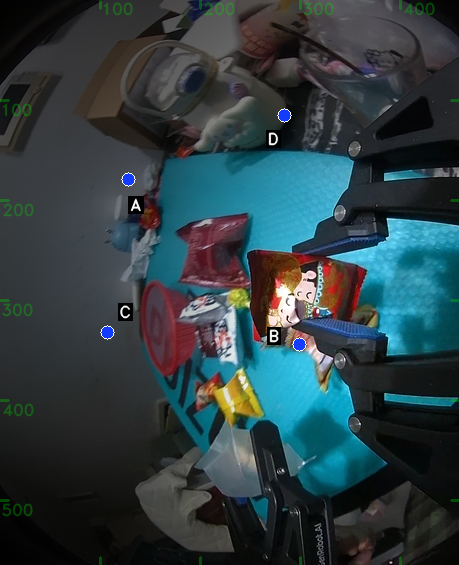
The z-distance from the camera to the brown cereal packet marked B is 16.4 centimetres.
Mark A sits 49.4 centimetres from the camera.
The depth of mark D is 20.1 centimetres.
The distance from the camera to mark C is 63.7 centimetres.
